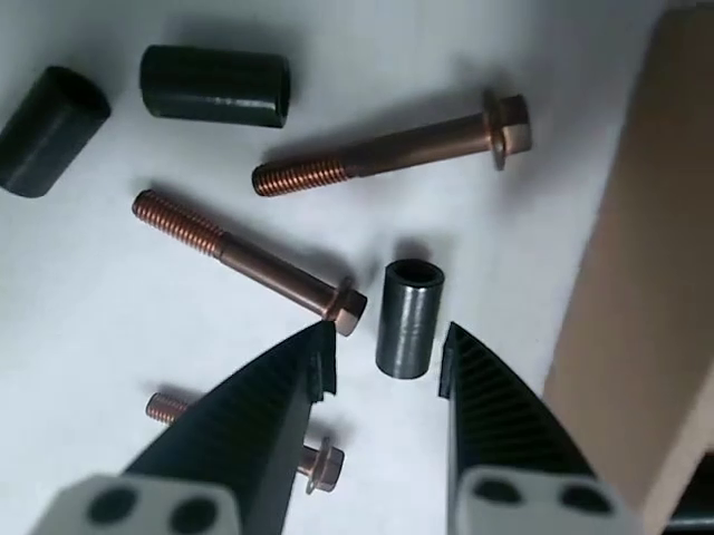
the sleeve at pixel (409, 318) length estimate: 3.7 cm
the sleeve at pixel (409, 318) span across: 1.7 cm
